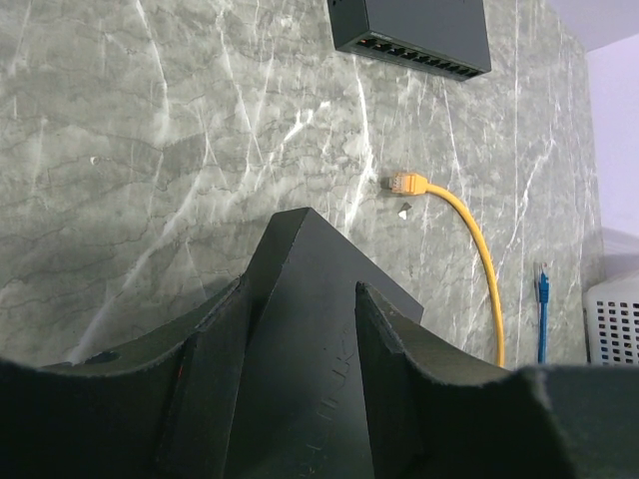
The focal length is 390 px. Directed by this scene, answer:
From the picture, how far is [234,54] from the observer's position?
173 millimetres

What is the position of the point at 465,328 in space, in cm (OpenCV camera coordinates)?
(11.5, 6.7, 30.3)

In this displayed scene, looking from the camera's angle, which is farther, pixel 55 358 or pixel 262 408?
pixel 262 408

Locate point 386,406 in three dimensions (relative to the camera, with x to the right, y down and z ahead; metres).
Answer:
(0.015, 0.036, 0.085)

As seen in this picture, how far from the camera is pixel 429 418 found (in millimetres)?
54

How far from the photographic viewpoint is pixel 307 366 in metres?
0.156

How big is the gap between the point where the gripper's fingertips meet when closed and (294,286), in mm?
8

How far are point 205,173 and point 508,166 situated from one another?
13.03 inches

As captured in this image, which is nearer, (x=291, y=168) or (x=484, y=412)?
(x=484, y=412)

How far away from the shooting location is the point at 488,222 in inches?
13.57

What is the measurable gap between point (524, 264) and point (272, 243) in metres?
0.330

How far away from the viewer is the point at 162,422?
67 millimetres

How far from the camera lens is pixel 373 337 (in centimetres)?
10.3

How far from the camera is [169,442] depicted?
0.230 feet

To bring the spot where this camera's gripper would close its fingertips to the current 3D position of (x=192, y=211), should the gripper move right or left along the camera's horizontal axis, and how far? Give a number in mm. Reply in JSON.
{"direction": "left", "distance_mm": 44}

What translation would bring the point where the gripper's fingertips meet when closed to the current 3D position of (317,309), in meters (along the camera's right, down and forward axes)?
(0.005, 0.010, 0.013)

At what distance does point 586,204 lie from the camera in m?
0.603

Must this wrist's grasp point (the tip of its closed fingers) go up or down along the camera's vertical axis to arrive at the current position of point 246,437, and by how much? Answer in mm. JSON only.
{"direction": "down", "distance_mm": 50}

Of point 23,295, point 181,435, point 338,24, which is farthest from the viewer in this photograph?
point 338,24

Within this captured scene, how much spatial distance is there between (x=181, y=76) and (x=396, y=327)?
128mm

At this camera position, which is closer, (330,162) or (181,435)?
(181,435)

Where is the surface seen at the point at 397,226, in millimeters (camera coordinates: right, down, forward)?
(51, -10, 249)

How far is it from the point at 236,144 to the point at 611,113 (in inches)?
30.20

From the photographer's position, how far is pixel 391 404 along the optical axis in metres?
0.080

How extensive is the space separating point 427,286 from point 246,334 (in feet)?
0.541

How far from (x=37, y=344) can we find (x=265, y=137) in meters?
0.119

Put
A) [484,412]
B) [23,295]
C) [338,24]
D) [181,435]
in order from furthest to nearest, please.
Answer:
[338,24] → [23,295] → [181,435] → [484,412]
